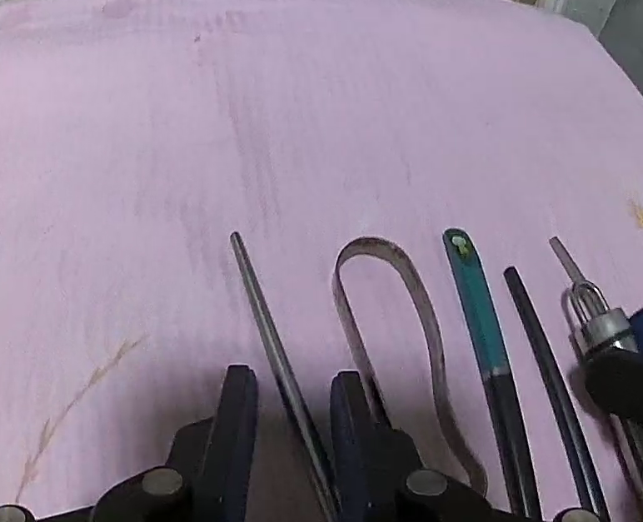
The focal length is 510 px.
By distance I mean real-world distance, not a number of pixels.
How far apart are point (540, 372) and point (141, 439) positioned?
4.28 inches

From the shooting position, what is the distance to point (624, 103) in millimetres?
222

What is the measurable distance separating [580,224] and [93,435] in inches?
6.66

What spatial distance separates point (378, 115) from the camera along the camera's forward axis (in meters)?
0.178

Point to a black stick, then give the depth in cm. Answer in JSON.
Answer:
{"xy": [546, 358], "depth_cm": 13.6}

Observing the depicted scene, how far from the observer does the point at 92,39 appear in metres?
0.172

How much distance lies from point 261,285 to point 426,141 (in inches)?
3.24

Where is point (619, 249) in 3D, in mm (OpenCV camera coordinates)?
(110, -4, 166)

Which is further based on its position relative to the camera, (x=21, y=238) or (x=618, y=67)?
(x=618, y=67)

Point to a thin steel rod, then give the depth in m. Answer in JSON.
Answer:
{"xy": [266, 334], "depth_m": 0.130}

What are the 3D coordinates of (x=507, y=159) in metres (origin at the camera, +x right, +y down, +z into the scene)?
(0.069, -0.037, 0.179)

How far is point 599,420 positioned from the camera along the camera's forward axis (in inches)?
5.10

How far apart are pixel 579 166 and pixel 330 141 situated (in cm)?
10.3

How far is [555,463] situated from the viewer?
4.79 inches

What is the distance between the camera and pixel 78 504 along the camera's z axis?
10.0cm

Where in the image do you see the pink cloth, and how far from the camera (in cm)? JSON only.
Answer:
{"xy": [50, 176], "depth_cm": 14.2}

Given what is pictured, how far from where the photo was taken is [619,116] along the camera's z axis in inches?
8.41

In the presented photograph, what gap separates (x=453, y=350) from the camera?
136mm

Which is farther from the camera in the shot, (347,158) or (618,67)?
(618,67)

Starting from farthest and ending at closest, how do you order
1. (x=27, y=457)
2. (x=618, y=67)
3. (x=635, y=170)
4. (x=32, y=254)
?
1. (x=618, y=67)
2. (x=635, y=170)
3. (x=32, y=254)
4. (x=27, y=457)
